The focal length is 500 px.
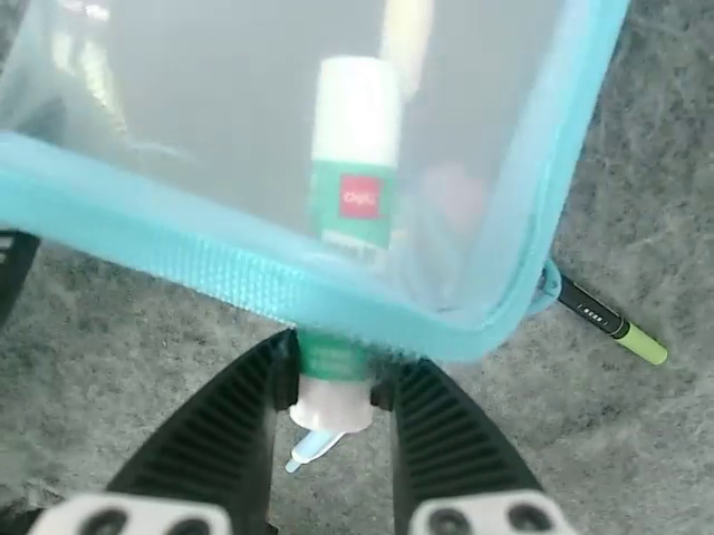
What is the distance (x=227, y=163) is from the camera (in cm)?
20.7

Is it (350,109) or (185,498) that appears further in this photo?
(350,109)

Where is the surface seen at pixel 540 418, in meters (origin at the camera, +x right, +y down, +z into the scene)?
(0.085, 0.074, 0.249)

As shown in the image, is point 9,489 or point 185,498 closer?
point 185,498

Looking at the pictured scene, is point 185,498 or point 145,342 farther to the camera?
point 145,342

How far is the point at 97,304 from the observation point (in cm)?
24.0

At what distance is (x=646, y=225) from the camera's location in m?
0.211

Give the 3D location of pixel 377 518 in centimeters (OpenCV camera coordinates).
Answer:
(0.6, 13.7, 27.5)

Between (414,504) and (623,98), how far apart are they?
175 mm

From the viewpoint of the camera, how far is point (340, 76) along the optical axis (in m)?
0.105

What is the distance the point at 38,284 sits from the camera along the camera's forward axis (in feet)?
0.780

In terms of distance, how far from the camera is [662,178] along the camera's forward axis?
0.203 m

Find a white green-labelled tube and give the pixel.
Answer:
[351,212]

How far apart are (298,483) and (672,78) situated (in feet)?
0.826

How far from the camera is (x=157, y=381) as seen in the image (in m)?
0.254

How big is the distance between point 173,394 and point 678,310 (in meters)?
0.243

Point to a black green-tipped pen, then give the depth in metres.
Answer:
[609, 315], 0.223 metres

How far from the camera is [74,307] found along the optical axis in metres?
0.241

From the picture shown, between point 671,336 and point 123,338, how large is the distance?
25.7 cm
